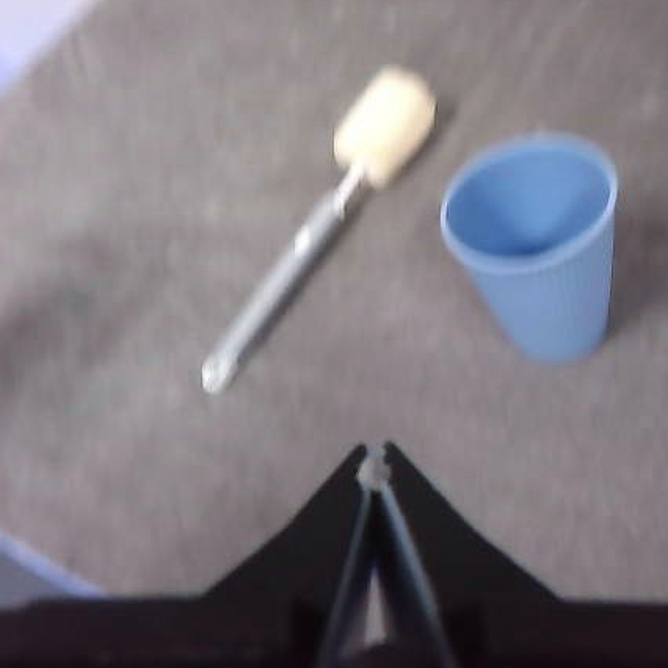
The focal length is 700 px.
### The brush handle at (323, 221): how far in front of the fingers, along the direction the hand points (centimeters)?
38.7

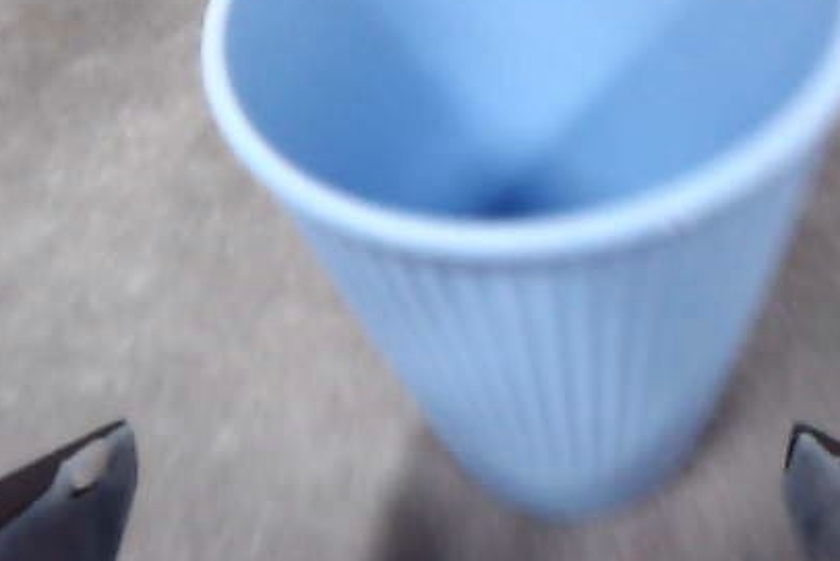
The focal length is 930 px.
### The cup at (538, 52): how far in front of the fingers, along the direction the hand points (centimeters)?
5.5

